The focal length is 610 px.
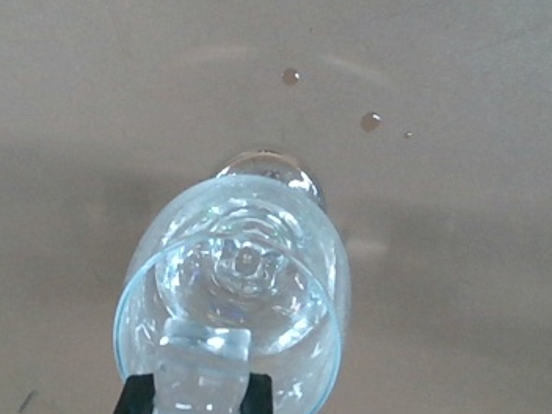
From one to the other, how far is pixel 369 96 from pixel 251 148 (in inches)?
2.89

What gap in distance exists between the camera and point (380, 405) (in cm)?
38.1

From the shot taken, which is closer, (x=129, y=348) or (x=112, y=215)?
(x=129, y=348)

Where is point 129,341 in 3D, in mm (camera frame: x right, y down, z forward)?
(-45, 41, 186)

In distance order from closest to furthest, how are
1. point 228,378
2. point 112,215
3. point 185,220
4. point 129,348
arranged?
1. point 228,378
2. point 129,348
3. point 185,220
4. point 112,215

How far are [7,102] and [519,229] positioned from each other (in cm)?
31.3

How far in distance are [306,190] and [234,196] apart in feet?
0.457

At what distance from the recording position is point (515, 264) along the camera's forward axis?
362 mm

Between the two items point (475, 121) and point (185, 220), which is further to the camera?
point (475, 121)

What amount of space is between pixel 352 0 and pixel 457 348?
213 mm

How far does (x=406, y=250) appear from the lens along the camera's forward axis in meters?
0.363

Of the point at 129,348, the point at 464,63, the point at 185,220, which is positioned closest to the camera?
the point at 129,348

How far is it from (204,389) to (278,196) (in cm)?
9.7

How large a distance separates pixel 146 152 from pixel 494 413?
10.34 inches

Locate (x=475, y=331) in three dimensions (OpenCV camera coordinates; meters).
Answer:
(0.118, 0.074, 0.370)

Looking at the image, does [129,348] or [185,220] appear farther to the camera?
[185,220]

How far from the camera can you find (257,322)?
0.197 metres

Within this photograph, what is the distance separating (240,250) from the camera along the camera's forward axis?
0.201 m

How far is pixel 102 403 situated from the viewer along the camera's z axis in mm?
389

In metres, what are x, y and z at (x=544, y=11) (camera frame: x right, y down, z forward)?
(0.146, -0.107, 0.335)

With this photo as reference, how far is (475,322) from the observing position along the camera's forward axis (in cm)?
36.9

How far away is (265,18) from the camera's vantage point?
0.342m

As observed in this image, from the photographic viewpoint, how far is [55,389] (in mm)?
389
